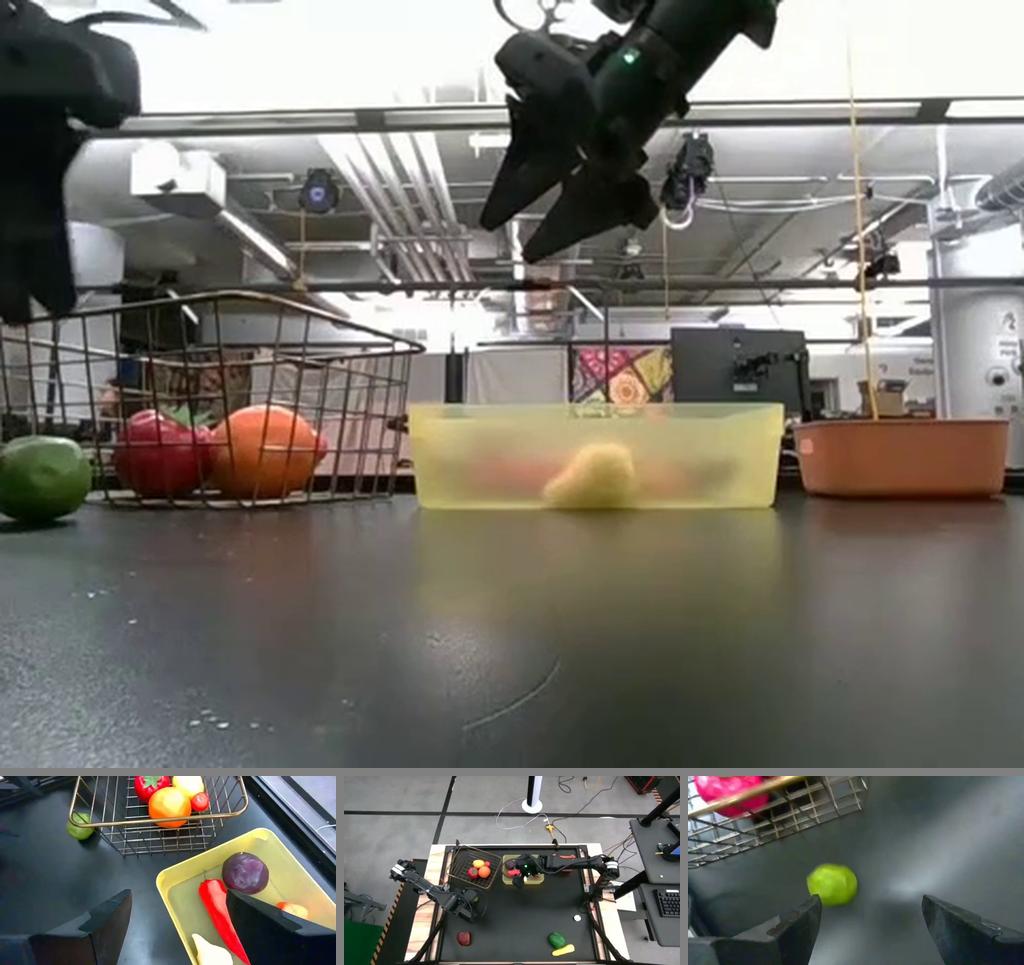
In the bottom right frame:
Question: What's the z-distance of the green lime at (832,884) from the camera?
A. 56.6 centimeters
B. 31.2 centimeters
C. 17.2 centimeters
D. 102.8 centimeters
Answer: C

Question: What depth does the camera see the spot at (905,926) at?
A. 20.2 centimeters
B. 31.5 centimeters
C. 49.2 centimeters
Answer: A

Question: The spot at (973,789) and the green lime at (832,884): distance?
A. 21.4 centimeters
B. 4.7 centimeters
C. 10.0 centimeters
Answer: A

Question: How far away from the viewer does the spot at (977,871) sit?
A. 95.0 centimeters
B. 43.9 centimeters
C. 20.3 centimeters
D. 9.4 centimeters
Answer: C

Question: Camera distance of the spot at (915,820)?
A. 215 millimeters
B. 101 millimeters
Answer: A

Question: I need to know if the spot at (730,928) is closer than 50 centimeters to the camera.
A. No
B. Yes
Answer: B

